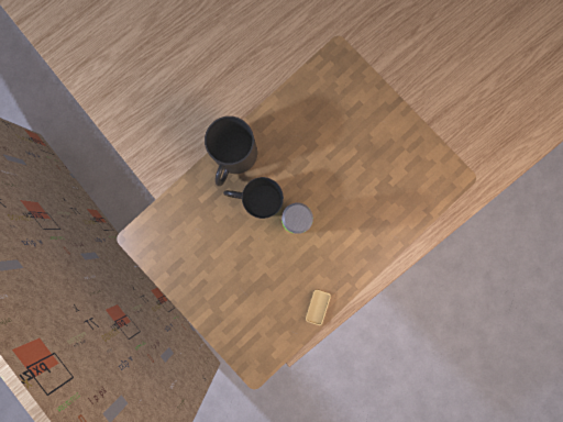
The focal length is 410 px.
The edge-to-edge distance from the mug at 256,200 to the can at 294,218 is 0.009 m.
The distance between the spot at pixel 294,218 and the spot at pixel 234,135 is 0.246 m.
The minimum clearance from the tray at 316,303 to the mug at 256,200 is 0.171 m.
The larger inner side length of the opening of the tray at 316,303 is 0.062 m.
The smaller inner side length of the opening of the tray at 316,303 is 0.031 m.
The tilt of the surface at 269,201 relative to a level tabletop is 0°.
